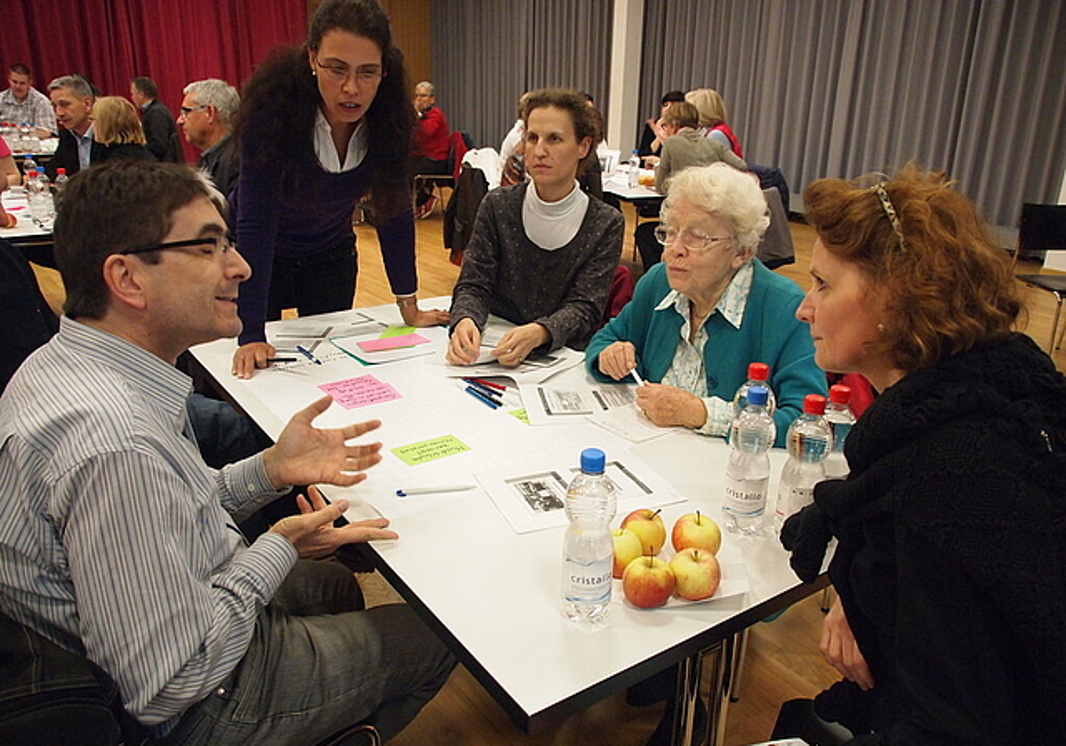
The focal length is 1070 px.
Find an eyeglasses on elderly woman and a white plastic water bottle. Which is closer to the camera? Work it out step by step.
Eyeglasses on elderly woman: pixel (688, 238), depth ≈ 179.0 cm
White plastic water bottle: pixel (588, 540), depth ≈ 126.2 cm
Compare the depths: 126.2 < 179.0
Closer: white plastic water bottle
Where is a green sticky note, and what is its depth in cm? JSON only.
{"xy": [430, 450], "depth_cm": 162.8}
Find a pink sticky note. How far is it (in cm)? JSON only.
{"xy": [360, 392], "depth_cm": 185.1}
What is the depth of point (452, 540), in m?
1.403
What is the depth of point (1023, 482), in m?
1.079
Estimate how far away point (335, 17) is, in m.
1.936
